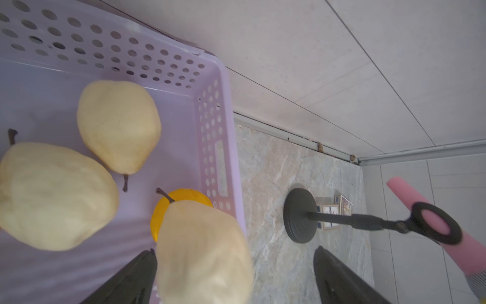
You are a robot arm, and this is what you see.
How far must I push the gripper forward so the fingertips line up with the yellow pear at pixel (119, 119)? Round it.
0.09 meters

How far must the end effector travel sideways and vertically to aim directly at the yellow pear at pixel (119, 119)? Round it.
left by 0.11 meters, up by 0.05 meters

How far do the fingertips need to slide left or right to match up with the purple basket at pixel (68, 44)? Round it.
left by 0.17 meters

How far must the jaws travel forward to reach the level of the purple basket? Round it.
0.13 meters

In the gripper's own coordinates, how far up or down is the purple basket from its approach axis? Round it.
up by 0.11 meters

